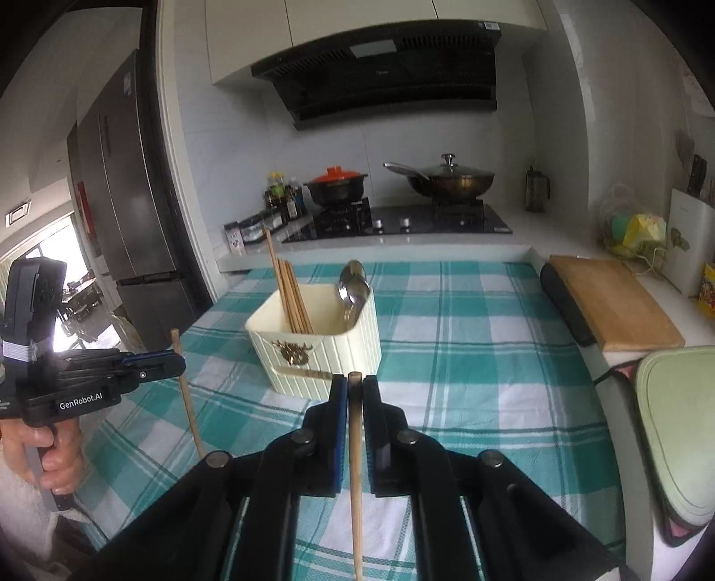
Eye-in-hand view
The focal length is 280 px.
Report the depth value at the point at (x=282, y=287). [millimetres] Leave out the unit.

436

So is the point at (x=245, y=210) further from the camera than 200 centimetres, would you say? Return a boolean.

false

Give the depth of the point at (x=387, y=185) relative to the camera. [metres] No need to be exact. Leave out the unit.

1.17

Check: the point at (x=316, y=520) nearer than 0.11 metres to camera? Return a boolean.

false

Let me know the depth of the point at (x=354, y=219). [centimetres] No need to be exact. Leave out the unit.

96

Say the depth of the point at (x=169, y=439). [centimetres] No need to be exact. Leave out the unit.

34

